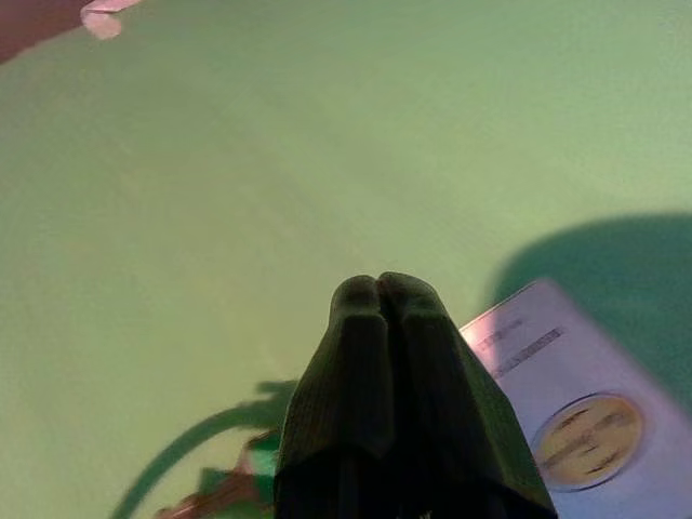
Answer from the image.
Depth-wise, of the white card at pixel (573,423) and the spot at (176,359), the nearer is the white card at pixel (573,423).
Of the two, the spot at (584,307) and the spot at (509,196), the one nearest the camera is the spot at (584,307).
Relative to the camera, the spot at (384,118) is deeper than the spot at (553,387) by 7.1 cm.
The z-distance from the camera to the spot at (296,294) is 15.6 cm.
